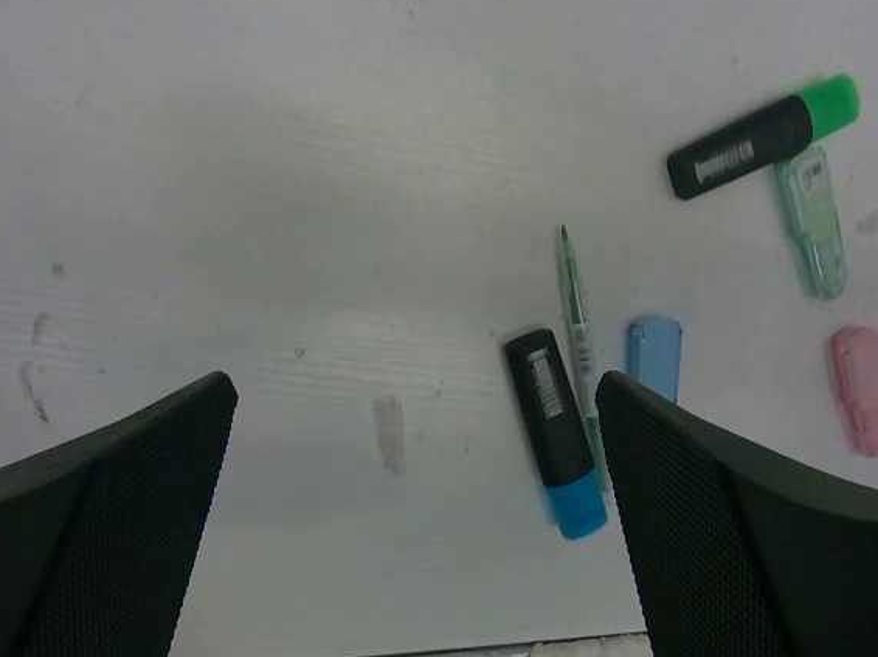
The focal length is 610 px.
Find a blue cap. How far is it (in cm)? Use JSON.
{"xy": [577, 501], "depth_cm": 29.0}
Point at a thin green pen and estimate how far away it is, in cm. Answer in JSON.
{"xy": [577, 319], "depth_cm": 28.3}
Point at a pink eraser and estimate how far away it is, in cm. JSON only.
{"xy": [857, 366], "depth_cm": 33.9}
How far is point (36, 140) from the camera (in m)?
0.207
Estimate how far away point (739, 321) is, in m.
0.320
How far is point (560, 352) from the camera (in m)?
0.288
